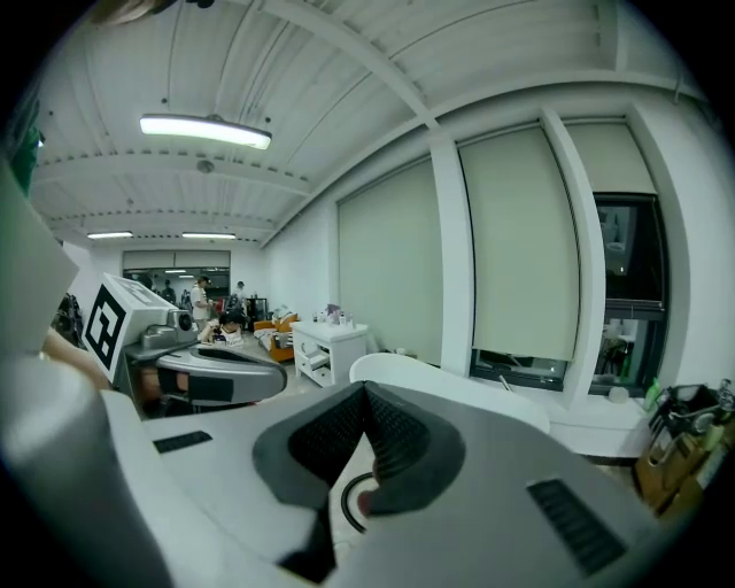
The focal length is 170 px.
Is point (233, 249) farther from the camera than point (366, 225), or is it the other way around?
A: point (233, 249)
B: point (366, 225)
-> A: point (233, 249)
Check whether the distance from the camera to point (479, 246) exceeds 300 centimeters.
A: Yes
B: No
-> B: No
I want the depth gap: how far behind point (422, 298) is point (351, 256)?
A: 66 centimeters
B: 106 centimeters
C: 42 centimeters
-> A: 66 centimeters
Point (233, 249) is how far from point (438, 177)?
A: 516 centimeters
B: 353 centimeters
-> A: 516 centimeters
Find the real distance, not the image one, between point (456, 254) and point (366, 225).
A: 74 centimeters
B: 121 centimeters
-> B: 121 centimeters
